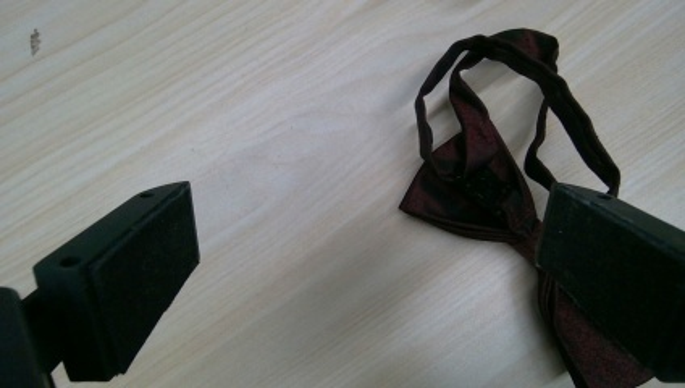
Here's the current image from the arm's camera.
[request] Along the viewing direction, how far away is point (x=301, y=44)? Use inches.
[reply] 7.3 inches
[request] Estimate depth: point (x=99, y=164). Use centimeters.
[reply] 18.0 centimeters
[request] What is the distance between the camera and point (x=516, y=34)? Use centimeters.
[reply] 16.7 centimeters
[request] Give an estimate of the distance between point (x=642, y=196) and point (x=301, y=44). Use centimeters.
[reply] 18.4 centimeters
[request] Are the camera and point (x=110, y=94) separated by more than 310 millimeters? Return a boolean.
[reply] false
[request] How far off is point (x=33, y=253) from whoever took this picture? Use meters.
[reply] 0.173 meters
